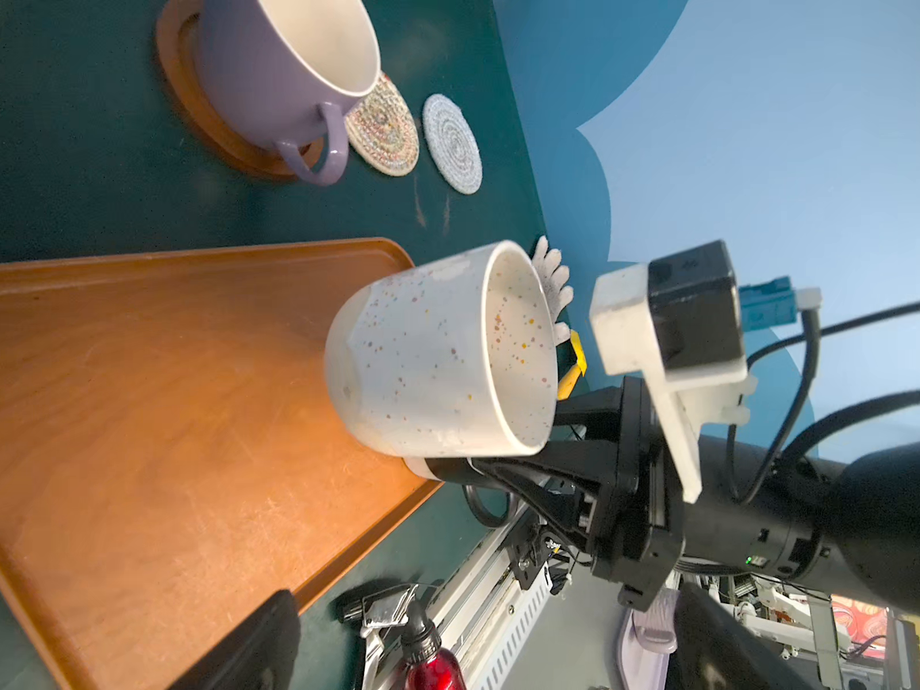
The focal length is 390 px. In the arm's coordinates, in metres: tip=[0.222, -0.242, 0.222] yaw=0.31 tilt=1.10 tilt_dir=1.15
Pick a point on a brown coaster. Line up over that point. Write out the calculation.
Brown coaster: pixel (257, 161)
Where the gripper would land: (181, 541)
Gap right in the image ≈ 0.004 m
Gap up in the image ≈ 0.234 m
Image right, in the arm's axes = (cos(yaw), sin(yaw)) = (cos(0.31), sin(0.31)) = (0.952, 0.305)
Image up, in the arm's axes = (-sin(yaw), cos(yaw)) = (-0.305, 0.952)
Move = gap right × image right + gap up × image up = 0.004 × (0.952, 0.305) + 0.234 × (-0.305, 0.952) = (-0.068, 0.224) m
Goal = tip + move = (0.222, -0.242) + (-0.068, 0.224) = (0.154, -0.018) m
Distance to move = √((-0.068)² + 0.224²) = 0.234 m
Lined up to begin with (within 0.02 m)? 0.234 ≥ 0.02, so no
